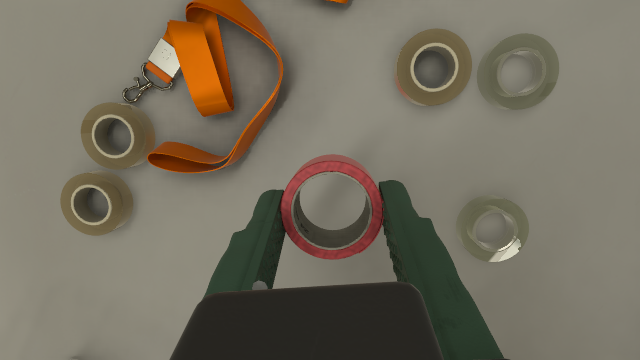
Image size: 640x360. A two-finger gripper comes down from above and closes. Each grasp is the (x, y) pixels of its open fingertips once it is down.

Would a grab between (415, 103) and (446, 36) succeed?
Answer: Yes

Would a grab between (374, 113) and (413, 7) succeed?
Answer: No

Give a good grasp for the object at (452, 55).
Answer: [[412, 32], [445, 106]]

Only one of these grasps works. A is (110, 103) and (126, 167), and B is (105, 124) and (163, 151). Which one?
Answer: A

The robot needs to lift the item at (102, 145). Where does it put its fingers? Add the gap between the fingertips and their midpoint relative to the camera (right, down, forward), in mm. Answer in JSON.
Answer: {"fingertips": [[116, 97], [130, 172]], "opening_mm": 50, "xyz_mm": [-133, -30, 242]}

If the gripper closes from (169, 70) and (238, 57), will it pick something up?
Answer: Yes

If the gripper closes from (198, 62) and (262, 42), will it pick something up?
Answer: No

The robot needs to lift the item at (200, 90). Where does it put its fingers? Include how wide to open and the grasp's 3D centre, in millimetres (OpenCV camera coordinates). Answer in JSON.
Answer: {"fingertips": [[173, 78], [236, 57]], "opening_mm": 44, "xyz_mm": [-74, -72, 230]}

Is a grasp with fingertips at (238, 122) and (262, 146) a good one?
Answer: Yes

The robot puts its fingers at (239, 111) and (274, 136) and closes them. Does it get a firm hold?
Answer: Yes

